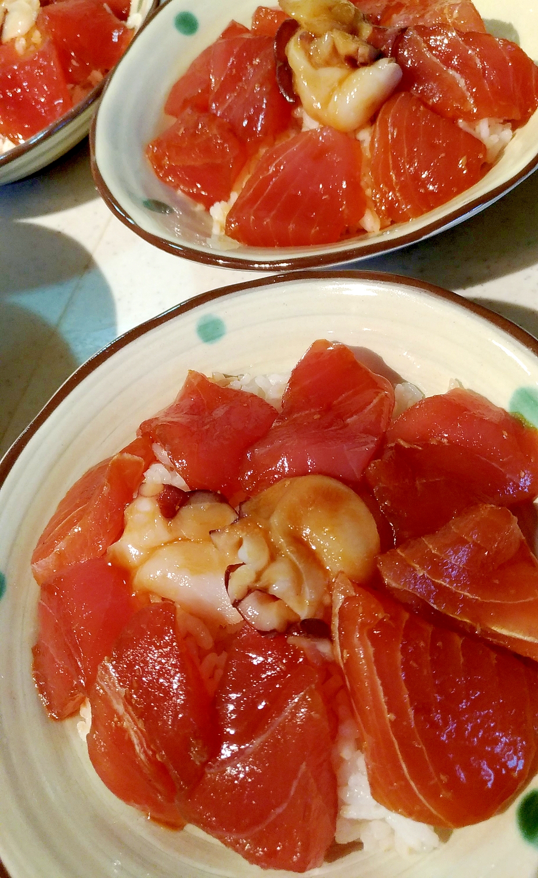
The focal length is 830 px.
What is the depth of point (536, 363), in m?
0.231
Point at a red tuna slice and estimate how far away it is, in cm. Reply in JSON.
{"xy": [270, 759], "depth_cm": 21.5}
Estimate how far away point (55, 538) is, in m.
0.265
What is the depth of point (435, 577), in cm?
21.5
